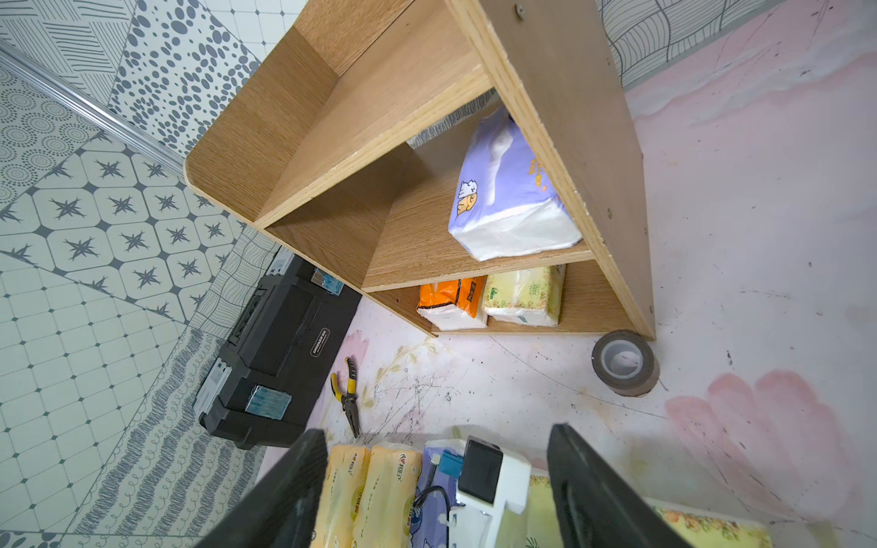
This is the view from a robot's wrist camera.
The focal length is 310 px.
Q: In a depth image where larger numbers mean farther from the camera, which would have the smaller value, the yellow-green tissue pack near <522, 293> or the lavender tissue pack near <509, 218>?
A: the lavender tissue pack
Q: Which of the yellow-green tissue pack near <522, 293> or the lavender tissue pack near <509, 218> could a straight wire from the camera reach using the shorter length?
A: the lavender tissue pack
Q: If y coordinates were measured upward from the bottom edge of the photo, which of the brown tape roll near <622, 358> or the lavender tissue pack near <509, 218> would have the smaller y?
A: the brown tape roll
